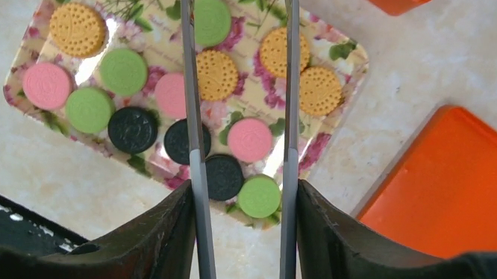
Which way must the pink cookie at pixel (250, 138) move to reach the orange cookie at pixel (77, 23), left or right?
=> left
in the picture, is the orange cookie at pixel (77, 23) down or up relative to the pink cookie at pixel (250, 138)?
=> up
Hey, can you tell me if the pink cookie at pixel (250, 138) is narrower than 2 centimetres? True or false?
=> false
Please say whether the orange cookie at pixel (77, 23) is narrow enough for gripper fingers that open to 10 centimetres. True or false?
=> true
